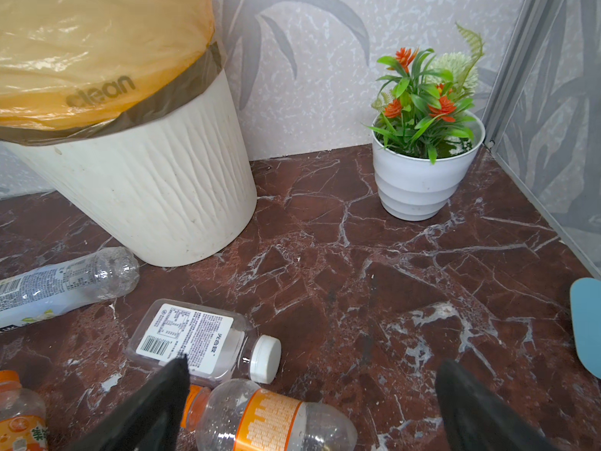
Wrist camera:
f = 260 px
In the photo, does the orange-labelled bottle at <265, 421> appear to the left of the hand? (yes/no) yes
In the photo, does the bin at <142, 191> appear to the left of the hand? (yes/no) yes
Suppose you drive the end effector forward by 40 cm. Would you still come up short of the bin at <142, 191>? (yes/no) no
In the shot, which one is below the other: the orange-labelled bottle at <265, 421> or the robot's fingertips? the orange-labelled bottle at <265, 421>
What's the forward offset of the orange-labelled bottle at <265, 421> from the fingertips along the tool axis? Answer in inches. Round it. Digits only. 2
